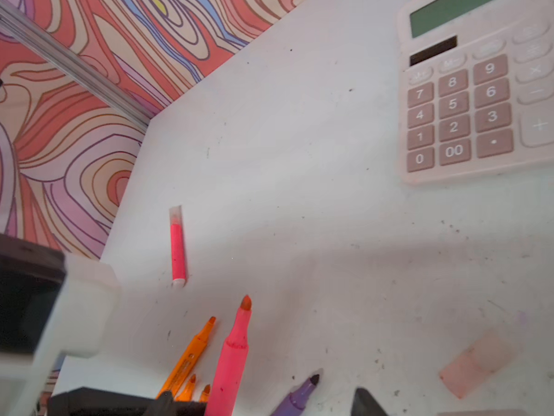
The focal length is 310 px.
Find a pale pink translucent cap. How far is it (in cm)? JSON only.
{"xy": [488, 354], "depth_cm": 16.7}
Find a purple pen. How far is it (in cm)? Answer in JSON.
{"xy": [292, 406], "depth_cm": 21.9}
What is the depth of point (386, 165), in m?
0.257
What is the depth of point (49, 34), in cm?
66.0
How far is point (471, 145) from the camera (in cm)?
20.2
